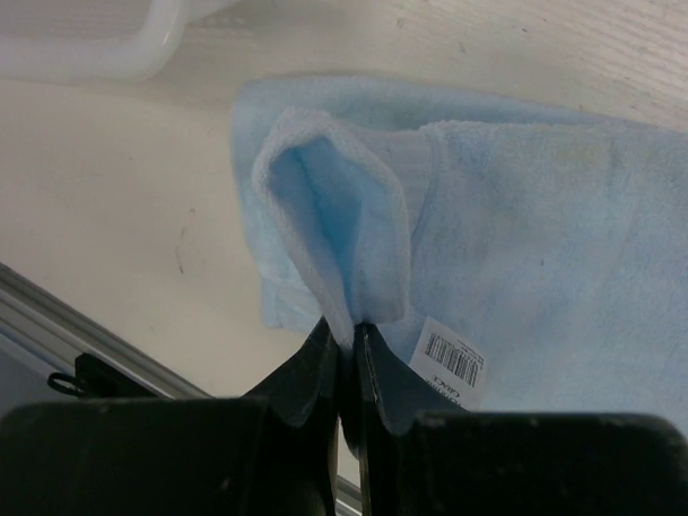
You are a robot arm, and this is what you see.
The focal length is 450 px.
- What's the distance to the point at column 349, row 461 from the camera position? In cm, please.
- About 36.8 centimeters from the camera.
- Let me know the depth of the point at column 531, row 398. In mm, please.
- Close to 257 millimeters.
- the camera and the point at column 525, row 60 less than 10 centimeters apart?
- No.
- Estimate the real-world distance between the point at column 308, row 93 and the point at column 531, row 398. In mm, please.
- Estimated: 219 millimeters.
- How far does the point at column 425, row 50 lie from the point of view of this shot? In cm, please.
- Roughly 22.6 centimeters.
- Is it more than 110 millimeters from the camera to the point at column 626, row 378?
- Yes.
